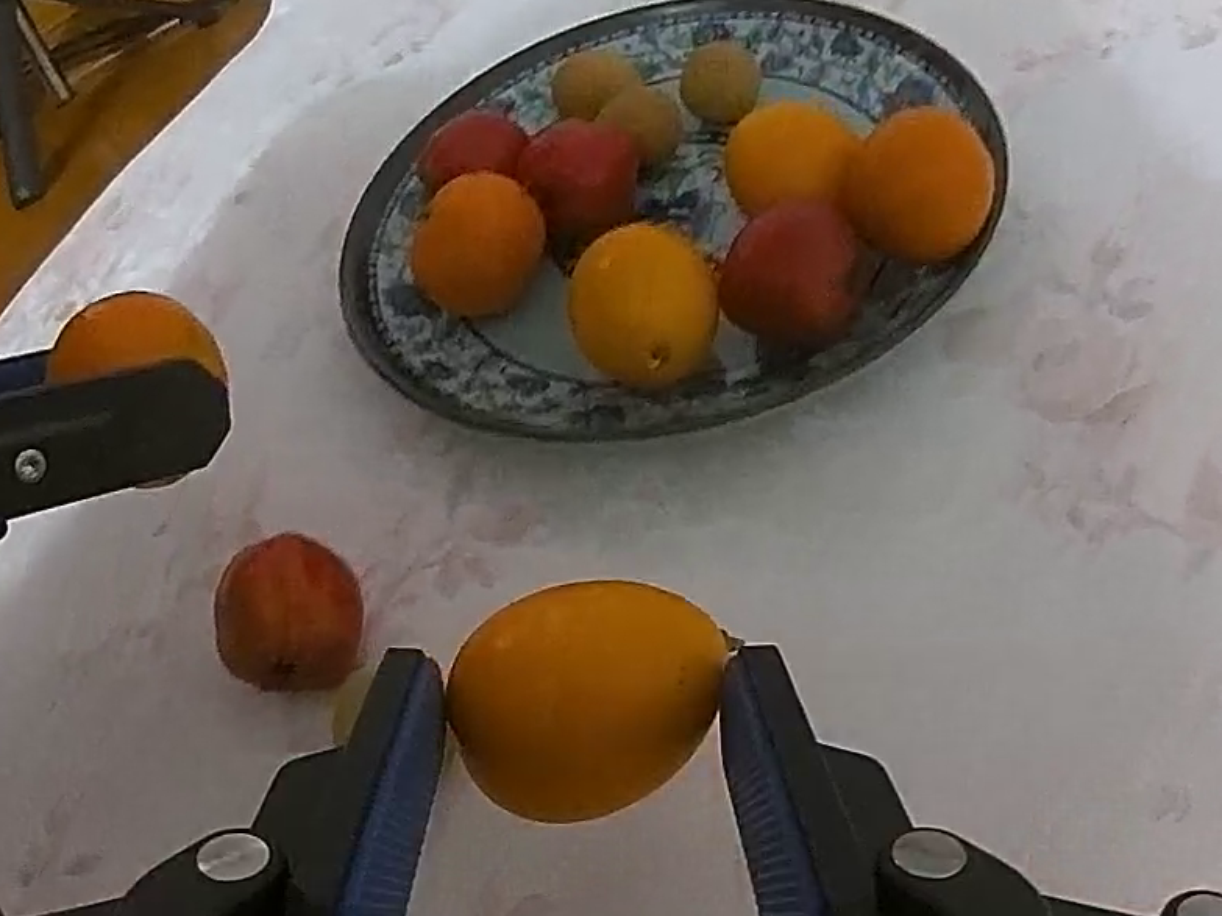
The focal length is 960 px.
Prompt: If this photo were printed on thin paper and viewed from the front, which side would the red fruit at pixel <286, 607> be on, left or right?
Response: Left.

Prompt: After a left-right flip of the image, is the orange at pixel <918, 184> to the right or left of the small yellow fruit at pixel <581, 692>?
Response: Left.

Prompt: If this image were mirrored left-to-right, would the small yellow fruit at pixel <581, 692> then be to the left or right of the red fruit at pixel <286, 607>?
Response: Left.

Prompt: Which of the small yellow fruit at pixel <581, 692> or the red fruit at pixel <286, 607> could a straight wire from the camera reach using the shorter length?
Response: The small yellow fruit.

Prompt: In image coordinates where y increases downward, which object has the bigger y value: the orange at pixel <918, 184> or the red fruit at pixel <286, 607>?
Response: The red fruit.

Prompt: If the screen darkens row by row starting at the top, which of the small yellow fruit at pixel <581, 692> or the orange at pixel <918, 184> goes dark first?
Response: The orange.

